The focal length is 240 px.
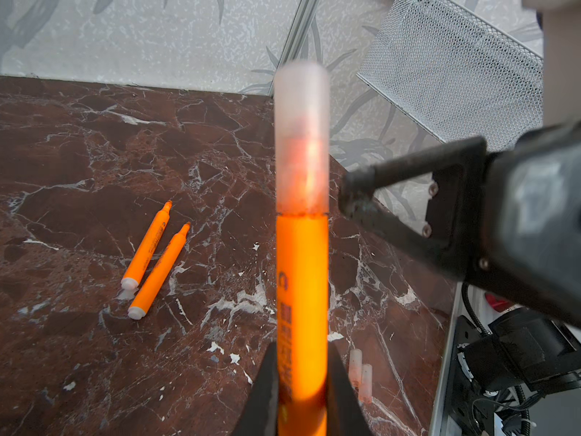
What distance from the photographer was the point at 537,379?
11.06 inches

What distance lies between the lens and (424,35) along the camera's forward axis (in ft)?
1.636

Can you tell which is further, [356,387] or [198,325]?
[356,387]

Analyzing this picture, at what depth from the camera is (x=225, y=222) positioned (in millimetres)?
369

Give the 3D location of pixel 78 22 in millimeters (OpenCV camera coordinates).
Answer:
(-340, -294, 413)

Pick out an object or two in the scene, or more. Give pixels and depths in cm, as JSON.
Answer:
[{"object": "translucent pen cap", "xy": [302, 132], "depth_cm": 6.1}, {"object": "orange pen", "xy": [302, 287], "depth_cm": 6.5}]

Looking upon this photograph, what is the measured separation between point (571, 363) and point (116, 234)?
0.533 meters

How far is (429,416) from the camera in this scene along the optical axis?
30.5 cm

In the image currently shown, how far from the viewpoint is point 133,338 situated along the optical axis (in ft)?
0.766

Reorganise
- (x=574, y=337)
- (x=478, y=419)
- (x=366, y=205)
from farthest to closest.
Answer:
1. (x=478, y=419)
2. (x=574, y=337)
3. (x=366, y=205)

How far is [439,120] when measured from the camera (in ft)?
1.685

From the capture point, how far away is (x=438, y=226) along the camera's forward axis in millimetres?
119

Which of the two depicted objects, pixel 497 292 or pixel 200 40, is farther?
pixel 200 40

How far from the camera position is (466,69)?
18.39 inches

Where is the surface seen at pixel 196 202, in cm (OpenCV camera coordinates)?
(-13.7, -2.1, 36.8)

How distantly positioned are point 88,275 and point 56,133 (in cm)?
21.2

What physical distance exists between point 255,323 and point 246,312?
17 mm

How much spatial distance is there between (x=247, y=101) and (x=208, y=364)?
60.3 centimetres
